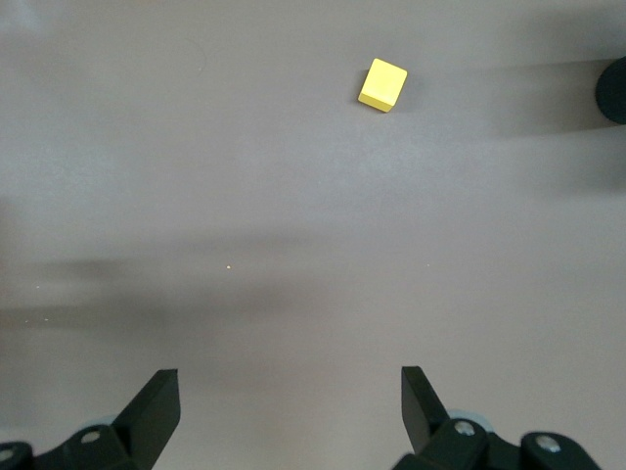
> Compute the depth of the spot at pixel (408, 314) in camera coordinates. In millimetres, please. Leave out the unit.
600
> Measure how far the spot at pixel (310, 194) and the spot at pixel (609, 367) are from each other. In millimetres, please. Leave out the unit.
554
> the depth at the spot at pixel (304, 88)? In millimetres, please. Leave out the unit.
562
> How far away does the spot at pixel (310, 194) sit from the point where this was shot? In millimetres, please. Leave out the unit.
581
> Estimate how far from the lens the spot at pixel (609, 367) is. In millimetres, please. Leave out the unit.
603
